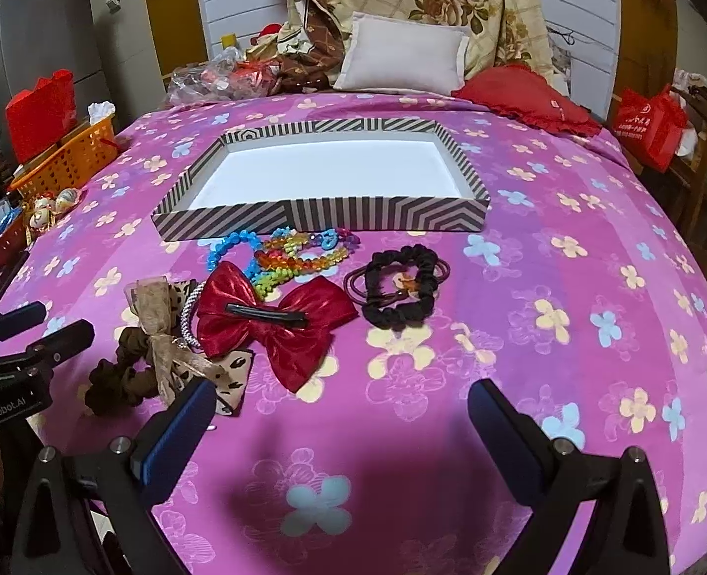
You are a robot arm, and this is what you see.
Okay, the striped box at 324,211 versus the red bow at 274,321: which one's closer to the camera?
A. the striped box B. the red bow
B. the red bow
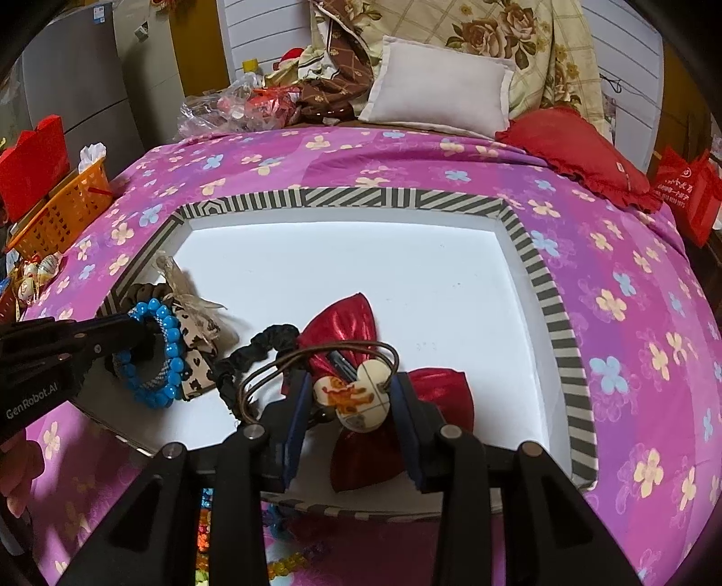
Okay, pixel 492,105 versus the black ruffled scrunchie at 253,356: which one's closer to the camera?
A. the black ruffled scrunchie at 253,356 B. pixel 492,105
A. the black ruffled scrunchie at 253,356
